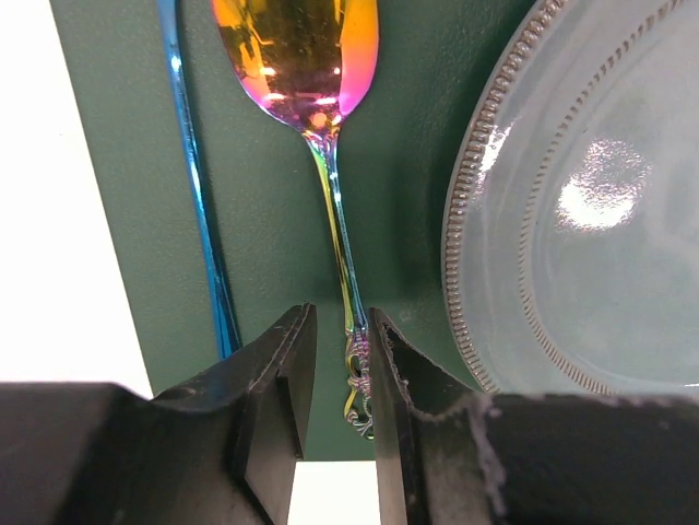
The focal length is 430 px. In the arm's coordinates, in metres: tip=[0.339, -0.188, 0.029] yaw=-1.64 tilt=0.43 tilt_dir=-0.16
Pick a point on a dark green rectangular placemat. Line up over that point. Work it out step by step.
Dark green rectangular placemat: pixel (442, 46)
Where the gripper would land: (341, 295)
Gap right in the picture ≈ 0.031 m
Gap up in the picture ≈ 0.083 m
Picture right, in the arm's axes = (cos(yaw), sin(yaw)) = (cos(-1.64), sin(-1.64)) = (-0.069, -0.998)
Picture up, in the arm's axes = (-sin(yaw), cos(yaw)) = (0.998, -0.069)
Move = gap right × picture right + gap up × picture up = 0.031 × (-0.069, -0.998) + 0.083 × (0.998, -0.069) = (0.081, -0.037) m
Goal = tip + move = (0.339, -0.188) + (0.081, -0.037) = (0.420, -0.225) m
Distance to move = √(0.081² + (-0.037)²) = 0.089 m
Lined up before the move (within 0.02 m)? 0.089 ≥ 0.02, so no
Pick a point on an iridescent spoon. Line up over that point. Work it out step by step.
Iridescent spoon: pixel (301, 55)
Where the gripper would land: (341, 295)
Gap right in the picture ≈ -0.009 m
Gap up in the picture ≈ 0.082 m
Picture right, in the arm's axes = (cos(yaw), sin(yaw)) = (cos(-1.64), sin(-1.64)) = (-0.069, -0.998)
Picture up, in the arm's axes = (-sin(yaw), cos(yaw)) = (0.998, -0.069)
Move = gap right × picture right + gap up × picture up = -0.009 × (-0.069, -0.998) + 0.082 × (0.998, -0.069) = (0.082, 0.003) m
Goal = tip + move = (0.339, -0.188) + (0.082, 0.003) = (0.421, -0.185) m
Distance to move = √(0.082² + 0.003²) = 0.082 m
Lined up before the move (within 0.02 m)? 0.082 ≥ 0.02, so no
